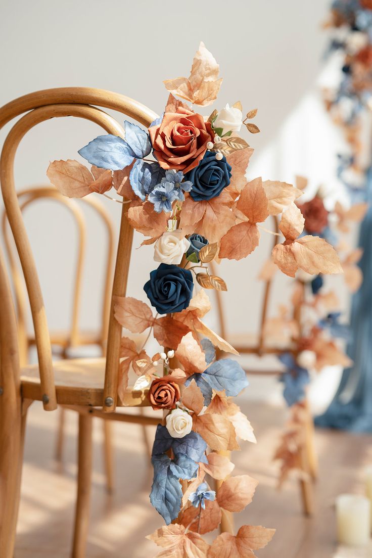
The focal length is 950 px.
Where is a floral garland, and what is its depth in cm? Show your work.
Position in the image: (314, 322)
Edges: (280, 482), (336, 203)
Span in the image = sqrt((336 - 280)^2 + (482 - 203)^2) = 285 px
Actual span ≈ 65.2 cm
Depth = focal length * actual span / span in the image = 950 * 65.2 / 285 = 217.3 cm
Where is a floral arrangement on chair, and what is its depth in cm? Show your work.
Position in the image: (184, 246)
Edges: (199, 47), (203, 554)
Span in the image = sqrt((203 - 199)^2 + (554 - 47)^2) = 507 px
Actual span ≈ 71.2 cm
Depth = focal length * actual span / span in the image = 950 * 71.2 / 507 = 133.4 cm
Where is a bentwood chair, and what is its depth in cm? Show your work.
Position in the image: (274, 347)
Edges: (272, 218), (312, 512)
Span in the image = sqrt((312 - 272)^2 + (512 - 218)^2) = 297 px
Actual span ≈ 69.1 cm
Depth = focal length * actual span / span in the image = 950 * 69.1 / 297 = 221.0 cm
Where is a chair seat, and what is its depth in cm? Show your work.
Position in the image: (77, 384)
Edges: (20, 375), (145, 393)
Span in the image = sqrt((145 - 20)^2 + (393 - 375)^2) = 126 px
Actual span ≈ 20.0 cm
Depth = focal length * actual span / span in the image = 950 * 20.0 / 126 = 150.8 cm
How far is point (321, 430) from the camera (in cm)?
295.2
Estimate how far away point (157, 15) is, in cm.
256.7
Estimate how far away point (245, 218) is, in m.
1.331
